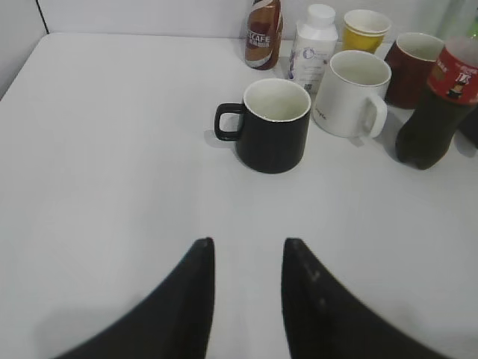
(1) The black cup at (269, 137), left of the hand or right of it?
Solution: Right
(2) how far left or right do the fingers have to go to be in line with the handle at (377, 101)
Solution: Right: 16.4 cm
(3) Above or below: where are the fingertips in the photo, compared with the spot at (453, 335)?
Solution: Above
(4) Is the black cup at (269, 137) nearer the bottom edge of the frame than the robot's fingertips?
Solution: No
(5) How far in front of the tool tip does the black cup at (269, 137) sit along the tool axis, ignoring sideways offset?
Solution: Roughly 29.5 cm
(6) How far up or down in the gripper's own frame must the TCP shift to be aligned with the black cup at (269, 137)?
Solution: Down: 4.4 cm
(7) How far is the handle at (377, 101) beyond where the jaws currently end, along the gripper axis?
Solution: Roughly 34.9 cm
